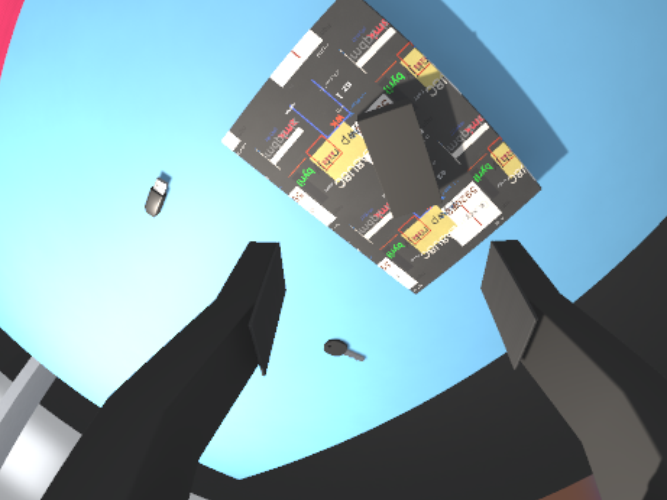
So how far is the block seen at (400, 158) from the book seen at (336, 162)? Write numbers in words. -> five centimetres
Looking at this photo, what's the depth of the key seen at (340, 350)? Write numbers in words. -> thirty-nine centimetres
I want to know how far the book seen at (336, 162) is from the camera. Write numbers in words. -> twenty-five centimetres
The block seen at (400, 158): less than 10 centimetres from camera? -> no
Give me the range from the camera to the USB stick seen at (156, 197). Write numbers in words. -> thirty centimetres
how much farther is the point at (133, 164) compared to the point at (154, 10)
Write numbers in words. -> eight centimetres
